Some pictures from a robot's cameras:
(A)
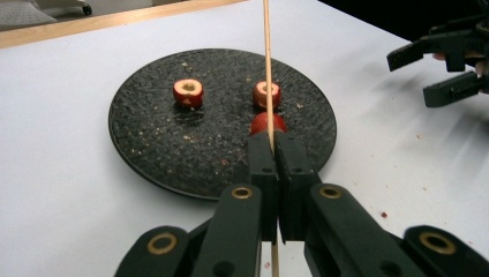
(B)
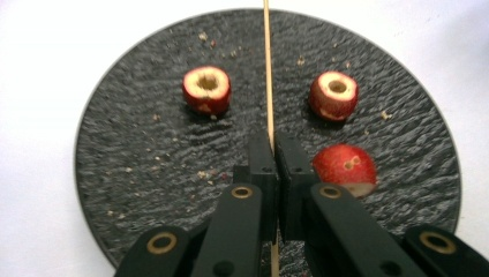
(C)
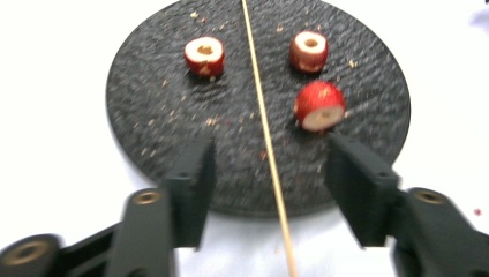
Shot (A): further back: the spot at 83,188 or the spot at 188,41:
the spot at 188,41
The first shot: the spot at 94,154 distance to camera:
21.2 centimeters
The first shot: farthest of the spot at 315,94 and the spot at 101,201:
the spot at 315,94
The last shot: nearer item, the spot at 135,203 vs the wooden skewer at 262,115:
the spot at 135,203
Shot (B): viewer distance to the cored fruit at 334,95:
14.7 centimeters
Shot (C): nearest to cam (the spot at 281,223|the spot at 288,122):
the spot at 281,223
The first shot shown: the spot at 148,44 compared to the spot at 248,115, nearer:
the spot at 248,115
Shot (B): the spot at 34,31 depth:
20.2 centimeters
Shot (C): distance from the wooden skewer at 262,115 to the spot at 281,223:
7.1 centimeters
